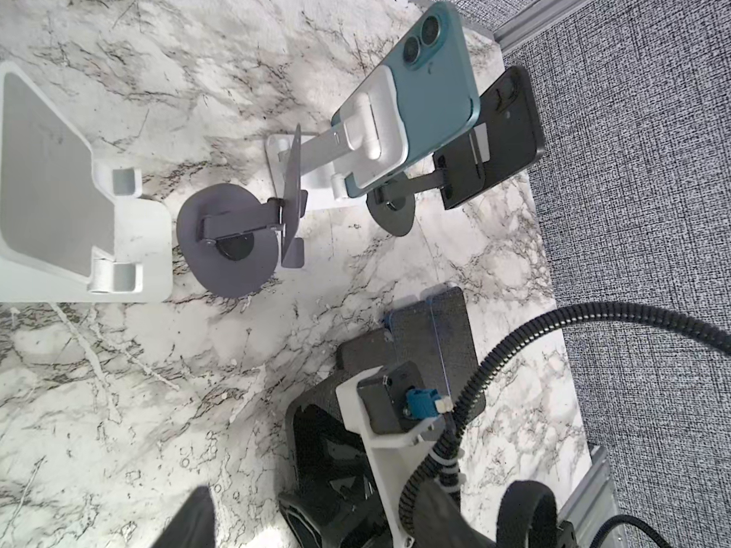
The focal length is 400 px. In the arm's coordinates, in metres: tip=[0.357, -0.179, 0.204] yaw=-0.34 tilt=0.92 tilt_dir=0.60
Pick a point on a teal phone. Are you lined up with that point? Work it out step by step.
Teal phone: pixel (436, 100)
Spot straight below the gripper: (112, 432)
Error right in the image ≈ 0.128 m
Error up in the image ≈ 0.184 m
Image right, in the arm's axes = (cos(yaw), sin(yaw)) = (cos(-0.34), sin(-0.34)) = (0.943, -0.333)
Image up, in the arm's axes = (-sin(yaw), cos(yaw)) = (0.333, 0.943)
Move = error right × image right + error up × image up = 0.128 × (0.943, -0.333) + 0.184 × (0.333, 0.943) = (0.182, 0.131) m
Goal = tip + move = (0.357, -0.179) + (0.182, 0.131) = (0.539, -0.048) m
Distance to move = √(0.182² + 0.131²) = 0.224 m
Lined up (within 0.02 m)? 0.224 ≥ 0.02, so no
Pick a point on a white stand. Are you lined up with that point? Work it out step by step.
White stand: pixel (48, 205)
Spot straight below the gripper: (112, 432)
Error right in the image ≈ -0.055 m
Error up in the image ≈ 0.091 m
Image right, in the arm's axes = (cos(yaw), sin(yaw)) = (cos(-0.34), sin(-0.34)) = (0.943, -0.333)
Image up, in the arm's axes = (-sin(yaw), cos(yaw)) = (0.333, 0.943)
Move = error right × image right + error up × image up = -0.055 × (0.943, -0.333) + 0.091 × (0.333, 0.943) = (-0.022, 0.104) m
Goal = tip + move = (0.357, -0.179) + (-0.022, 0.104) = (0.335, -0.075) m
Distance to move = √((-0.022)² + 0.104²) = 0.106 m
Lined up (within 0.02 m)? 0.106 ≥ 0.02, so no
